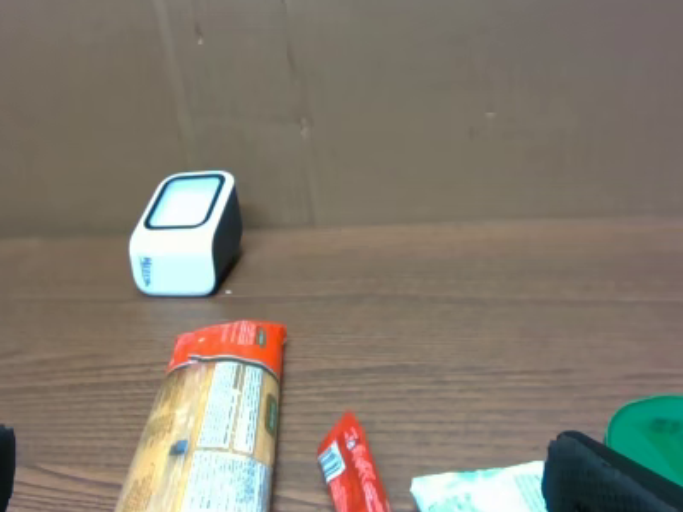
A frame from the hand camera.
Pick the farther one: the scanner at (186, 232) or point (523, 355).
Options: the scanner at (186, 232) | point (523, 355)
the scanner at (186, 232)
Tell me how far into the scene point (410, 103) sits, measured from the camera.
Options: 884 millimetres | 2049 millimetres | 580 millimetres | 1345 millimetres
580 millimetres
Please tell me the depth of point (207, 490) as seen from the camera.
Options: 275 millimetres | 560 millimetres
275 millimetres
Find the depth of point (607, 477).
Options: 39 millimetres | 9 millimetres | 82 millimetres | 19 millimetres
82 millimetres
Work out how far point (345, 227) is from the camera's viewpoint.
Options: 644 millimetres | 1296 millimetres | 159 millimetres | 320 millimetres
644 millimetres
